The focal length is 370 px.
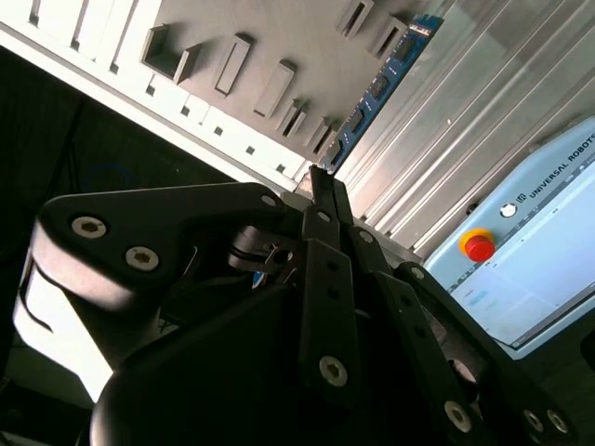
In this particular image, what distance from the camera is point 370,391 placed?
76 millimetres

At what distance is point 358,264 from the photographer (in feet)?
0.382

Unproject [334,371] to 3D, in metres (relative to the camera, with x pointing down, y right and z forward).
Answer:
(0.029, 0.007, 0.070)

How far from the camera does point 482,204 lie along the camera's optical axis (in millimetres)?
398

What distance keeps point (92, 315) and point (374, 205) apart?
1.293ft

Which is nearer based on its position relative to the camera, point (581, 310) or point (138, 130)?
point (581, 310)

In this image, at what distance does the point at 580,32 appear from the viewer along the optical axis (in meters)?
0.335

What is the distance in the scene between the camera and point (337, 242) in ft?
0.384

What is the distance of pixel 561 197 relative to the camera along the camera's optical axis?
0.389 m

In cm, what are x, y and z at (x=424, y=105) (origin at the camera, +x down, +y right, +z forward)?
(-11.7, 13.1, 37.6)

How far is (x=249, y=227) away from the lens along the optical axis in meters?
0.109

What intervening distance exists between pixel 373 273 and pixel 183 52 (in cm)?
29.3

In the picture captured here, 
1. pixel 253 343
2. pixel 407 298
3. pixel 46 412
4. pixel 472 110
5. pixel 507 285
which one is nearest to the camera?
pixel 253 343

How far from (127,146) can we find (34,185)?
43.3cm

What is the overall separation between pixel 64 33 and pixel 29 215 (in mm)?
1353

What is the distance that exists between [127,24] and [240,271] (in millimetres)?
343

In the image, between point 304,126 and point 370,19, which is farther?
point 304,126

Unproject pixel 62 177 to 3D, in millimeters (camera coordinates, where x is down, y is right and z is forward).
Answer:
(-156, -845, 1320)

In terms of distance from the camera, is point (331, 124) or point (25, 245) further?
point (25, 245)

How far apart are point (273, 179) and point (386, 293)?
339mm

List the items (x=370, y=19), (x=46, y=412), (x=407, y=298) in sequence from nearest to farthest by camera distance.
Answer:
(x=407, y=298) < (x=370, y=19) < (x=46, y=412)

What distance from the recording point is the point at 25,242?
112.8cm

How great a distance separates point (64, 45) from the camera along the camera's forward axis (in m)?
0.361
